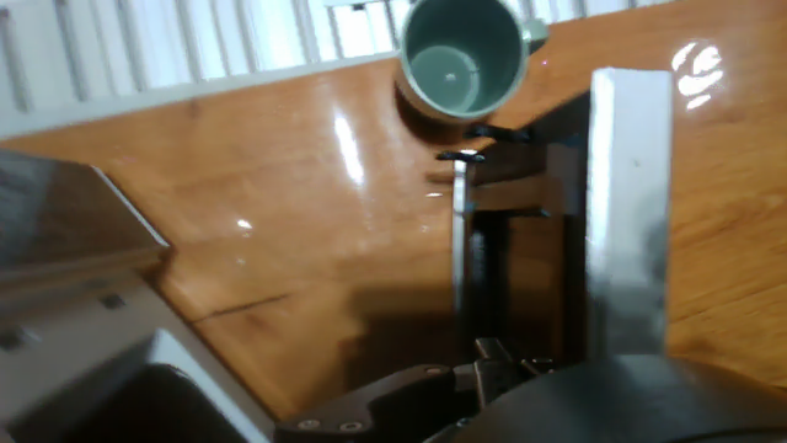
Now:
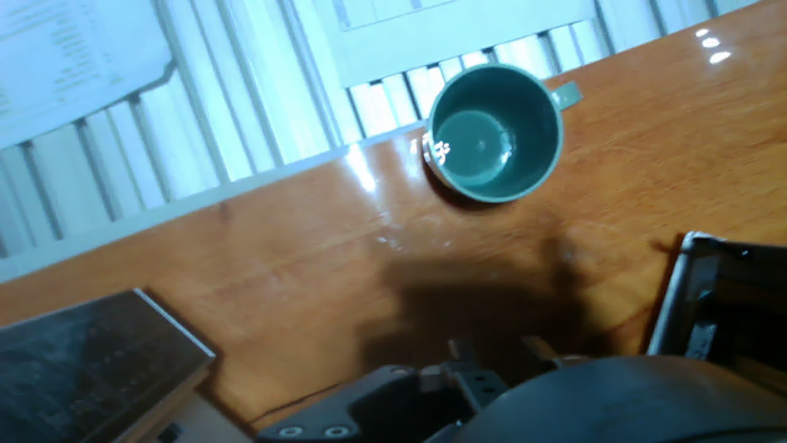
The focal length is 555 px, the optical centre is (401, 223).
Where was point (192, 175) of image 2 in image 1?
[167, 68]
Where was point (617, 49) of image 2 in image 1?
[589, 13]
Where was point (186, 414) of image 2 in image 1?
[128, 290]
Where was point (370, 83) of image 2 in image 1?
[353, 6]
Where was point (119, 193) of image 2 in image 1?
[91, 76]
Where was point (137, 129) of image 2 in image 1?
[117, 16]
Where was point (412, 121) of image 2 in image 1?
[389, 49]
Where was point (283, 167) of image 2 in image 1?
[257, 74]
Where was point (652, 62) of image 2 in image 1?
[620, 29]
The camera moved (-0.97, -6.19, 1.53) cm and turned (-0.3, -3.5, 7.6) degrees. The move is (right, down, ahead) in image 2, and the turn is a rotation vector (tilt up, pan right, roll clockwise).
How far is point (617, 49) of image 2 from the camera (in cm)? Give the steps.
Same point in image 1: (589, 13)
Lens distortion: small
Corrected for the turn = (589, 13) rotated by (0.3, 3.5, -7.6) degrees = (597, -21)
Shift in y = -21 - 49 = -70 px
Pixels from centre = -21 - 223 = -244 px
Depth = (focal length × move down - pixels from centre × move ahead) / shift = (555 × (-6.19) - (-244) × 1.53) / (-70) = (-3435.45 - (-373.32)) / (-70) = -3062.13 / (-70) = 43.7 cm
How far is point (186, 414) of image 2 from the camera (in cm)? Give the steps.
Same point in image 1: (128, 290)
Lens distortion: small
Corrected for the turn = (128, 290) rotated by (0.3, 3.5, -7.6) degrees = (180, 318)
Shift in y = 318 - 414 = -96 px
Pixels from centre = 318 - 223 = 95 px
Depth = (focal length × move down - pixels from centre × move ahead) / shift = (555 × (-6.19) - 95 × 1.53) / (-96) = (-3435.45 - 145.35) / (-96) = -3580.8 / (-96) = 37.3 cm
